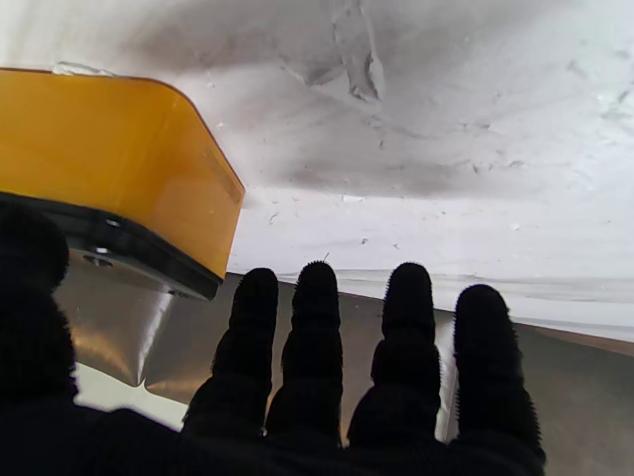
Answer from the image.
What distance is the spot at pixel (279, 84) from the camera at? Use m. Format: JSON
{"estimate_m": 0.139}

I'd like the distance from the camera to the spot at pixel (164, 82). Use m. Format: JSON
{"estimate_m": 0.150}

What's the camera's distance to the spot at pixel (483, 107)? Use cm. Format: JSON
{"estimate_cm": 12.9}

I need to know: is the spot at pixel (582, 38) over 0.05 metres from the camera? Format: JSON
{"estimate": true}

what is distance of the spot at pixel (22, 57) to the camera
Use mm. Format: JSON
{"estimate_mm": 154}

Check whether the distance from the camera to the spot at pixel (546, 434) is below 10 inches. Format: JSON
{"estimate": false}

